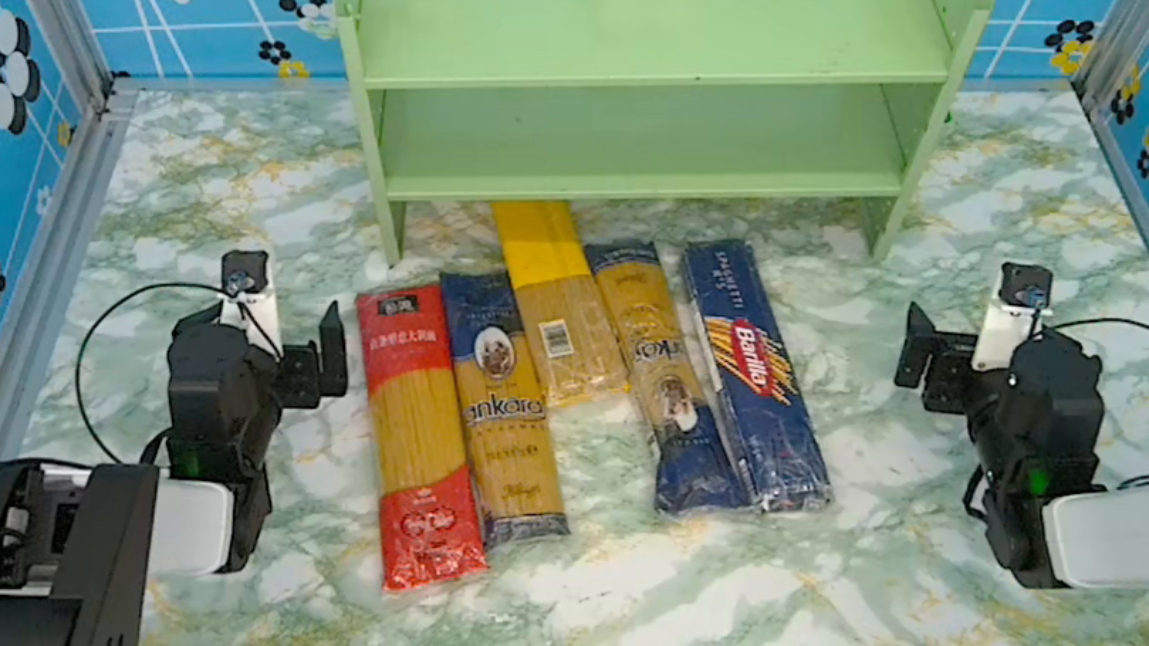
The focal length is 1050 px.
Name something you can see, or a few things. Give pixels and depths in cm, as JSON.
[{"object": "green wooden shelf", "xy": [719, 66], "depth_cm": 85.9}]
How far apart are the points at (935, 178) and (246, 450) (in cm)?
77.8
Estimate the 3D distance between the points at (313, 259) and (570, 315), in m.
0.281
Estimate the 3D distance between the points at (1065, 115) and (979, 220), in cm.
20.6
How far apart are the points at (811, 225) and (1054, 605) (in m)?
0.410
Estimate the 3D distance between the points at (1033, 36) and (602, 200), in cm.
55.0
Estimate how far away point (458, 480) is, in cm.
89.4
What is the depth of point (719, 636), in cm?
83.9
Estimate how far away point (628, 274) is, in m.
1.023
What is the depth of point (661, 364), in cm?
96.0
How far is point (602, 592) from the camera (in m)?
0.860
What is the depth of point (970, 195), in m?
1.125
